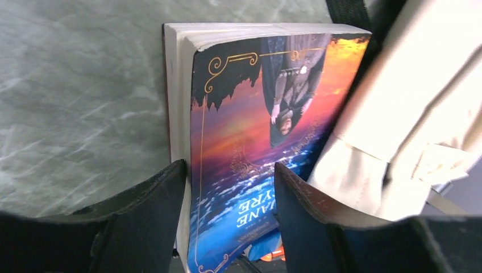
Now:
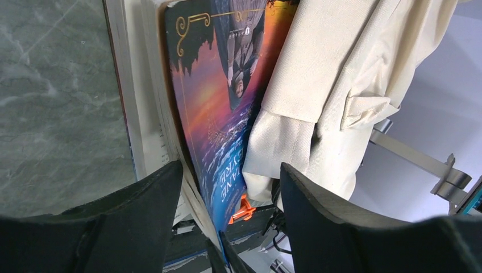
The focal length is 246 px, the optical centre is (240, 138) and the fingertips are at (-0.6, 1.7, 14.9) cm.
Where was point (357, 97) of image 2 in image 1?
[437, 145]
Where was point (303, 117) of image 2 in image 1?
[377, 154]
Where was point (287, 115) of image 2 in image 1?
[360, 148]
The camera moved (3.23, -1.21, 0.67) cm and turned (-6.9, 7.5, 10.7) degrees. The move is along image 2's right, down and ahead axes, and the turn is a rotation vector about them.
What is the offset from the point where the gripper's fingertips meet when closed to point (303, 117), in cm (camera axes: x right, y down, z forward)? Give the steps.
In image 1: (377, 154)
Lens distortion: small
With the camera's turn undone = (377, 154) rotated by (6.9, -7.5, -10.7) degrees = (336, 103)
Parallax in x = 336 − 303 = 33 px
Pixels from centre = 336 − 240 = 96 px
Depth = (focal length × move right − pixels from centre × move ahead) ÷ parallax = (246 × 3.23 − 96 × 0.67) ÷ 33 = (794.58 − 64.32) ÷ 33 = 730.26 ÷ 33 = 22.1 cm
Right of the camera = (x − centre x) × depth ÷ focal length = (303 − 240) × 22.1 ÷ 246 = 5.7 cm
Down from the camera = (y − centre y) × depth ÷ focal length = (117 − 138) × 22.1 ÷ 246 = -1.9 cm
Offset = (right, down, depth) − fingertips = (5.7, -1.9, 22.1) − (-0.6, 1.7, 14.9) = (6.3, -3.6, 7.2) cm
Would the fingertips close on that exact spot? no
